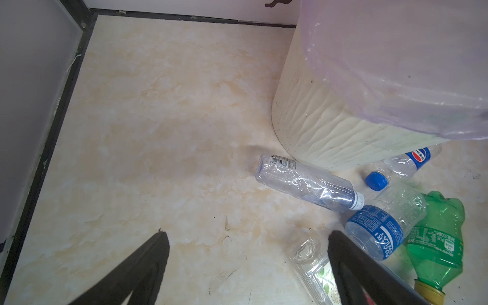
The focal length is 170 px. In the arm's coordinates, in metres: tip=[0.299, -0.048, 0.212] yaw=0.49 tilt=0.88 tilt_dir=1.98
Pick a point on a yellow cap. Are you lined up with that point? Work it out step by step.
Yellow cap: at (432, 294)
Spot straight below the gripper: (233, 231)
Error right in the picture ≈ 0.285 m
Error up in the picture ≈ -0.080 m
Picture right, in the arm's axes = (cos(yaw), sin(yaw)) = (cos(0.49), sin(0.49)) = (0.882, 0.471)
Picture up, in the arm's axes = (-sin(yaw), cos(yaw)) = (-0.471, 0.882)
Move = error right · picture right + error up · picture up = 0.285 · (0.882, 0.471) + (-0.080) · (-0.471, 0.882) = (0.289, 0.064) m
New position = tip + move = (0.299, -0.048) + (0.289, 0.064) = (0.588, 0.016) m
Length of the move = √(0.289² + 0.064²) = 0.296 m
Lined up (within 0.02 m)? 0.296 ≥ 0.02, so no
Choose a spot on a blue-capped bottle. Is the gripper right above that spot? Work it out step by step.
Blue-capped bottle: at (397, 168)
Spot straight below the gripper: (233, 231)
Error right in the picture ≈ 0.295 m
Error up in the picture ≈ 0.093 m
Picture right, in the arm's axes = (cos(yaw), sin(yaw)) = (cos(0.49), sin(0.49)) = (0.882, 0.471)
Picture up, in the arm's axes = (-sin(yaw), cos(yaw)) = (-0.471, 0.882)
Move = error right · picture right + error up · picture up = 0.295 · (0.882, 0.471) + 0.093 · (-0.471, 0.882) = (0.216, 0.221) m
New position = tip + move = (0.299, -0.048) + (0.216, 0.221) = (0.515, 0.173) m
Length of the move = √(0.216² + 0.221²) = 0.309 m
Lined up (within 0.02 m)? 0.309 ≥ 0.02, so no
